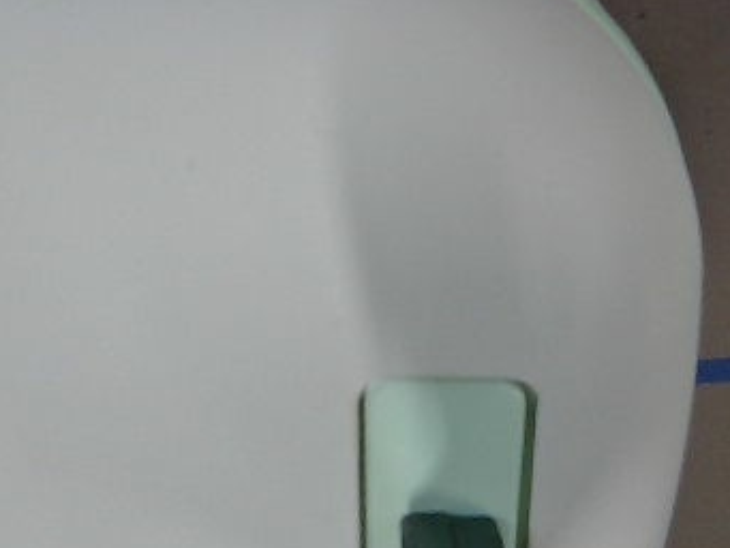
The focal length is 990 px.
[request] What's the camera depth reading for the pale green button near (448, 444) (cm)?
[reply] 14.6 centimeters
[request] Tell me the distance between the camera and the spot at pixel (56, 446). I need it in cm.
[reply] 15.2 centimeters
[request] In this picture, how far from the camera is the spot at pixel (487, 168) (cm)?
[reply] 13.1 centimeters
